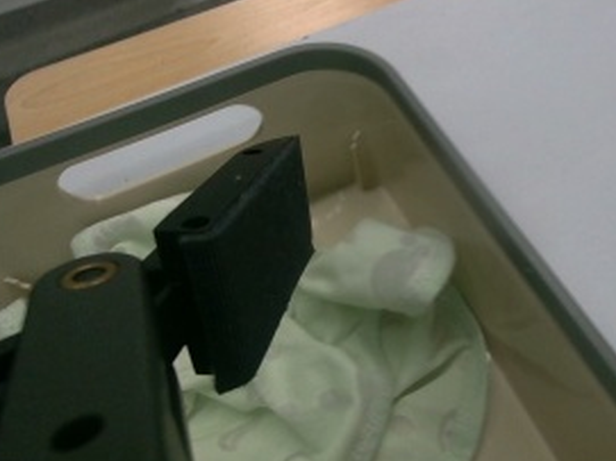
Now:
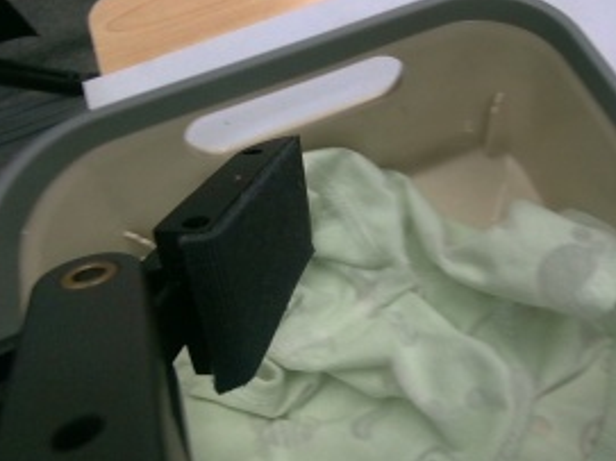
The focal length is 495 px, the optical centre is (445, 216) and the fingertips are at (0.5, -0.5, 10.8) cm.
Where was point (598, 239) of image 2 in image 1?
[423, 244]
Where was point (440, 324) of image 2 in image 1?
[300, 335]
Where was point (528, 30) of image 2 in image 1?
[364, 77]
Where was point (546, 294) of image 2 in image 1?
[378, 294]
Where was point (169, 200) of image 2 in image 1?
[48, 246]
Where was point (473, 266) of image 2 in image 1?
[324, 280]
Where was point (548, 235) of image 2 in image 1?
[381, 243]
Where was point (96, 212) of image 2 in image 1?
out of view
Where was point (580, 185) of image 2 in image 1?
[428, 204]
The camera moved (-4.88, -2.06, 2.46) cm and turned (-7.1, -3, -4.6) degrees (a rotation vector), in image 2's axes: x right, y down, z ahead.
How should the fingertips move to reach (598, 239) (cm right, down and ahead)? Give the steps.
Match in image 1: (423, 244)
Lens distortion: small
Corrected for the turn = (423, 244) rotated by (7.1, 3, 4.6) degrees = (449, 182)
Parallax in x = 449 - 598 = -149 px
Pixels from centre = 449 - 445 = 4 px
Depth = (focal length · move right - pixels from centre · move ahead) / parallax = (495 · (-4.88) - 4 · 2.46) / (-149) = (-2415.6 - 9.84) / (-149) = -2425.44 / (-149) = 16.3 cm
Right of the camera = (x - centre x) · depth / focal length = (598 - 445) · 16.3 / 495 = 5.0 cm
Down from the camera = (y - centre y) · depth / focal length = (239 - 216) · 16.3 / 495 = 0.8 cm
Offset = (right, down, depth) - fingertips = (5.0, 0.8, 16.3) - (0.5, -0.5, 10.8) = (4.5, 1.3, 5.5) cm
Between the fingers? no
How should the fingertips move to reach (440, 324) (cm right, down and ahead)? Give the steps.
Match in image 1: (300, 335)
Lens distortion: small
Corrected for the turn = (300, 335) rotated by (7.1, 3, 4.6) degrees = (324, 260)
Parallax in x = 324 - 440 = -116 px
Pixels from centre = 324 - 445 = -121 px
Depth = (focal length · move right - pixels from centre · move ahead) / parallax = (495 · (-4.88) - (-121) · 2.46) / (-116) = (-2415.6 - (-297.66)) / (-116) = -2117.94 / (-116) = 18.3 cm
Right of the camera = (x - centre x) · depth / focal length = (440 - 445) · 18.3 / 495 = -0.2 cm
Down from the camera = (y - centre y) · depth / focal length = (324 - 216) · 18.3 / 495 = 4.0 cm
Offset = (right, down, depth) - fingertips = (-0.2, 4.0, 18.3) - (0.5, -0.5, 10.8) = (-0.7, 4.5, 7.5) cm
Between the fingers? no
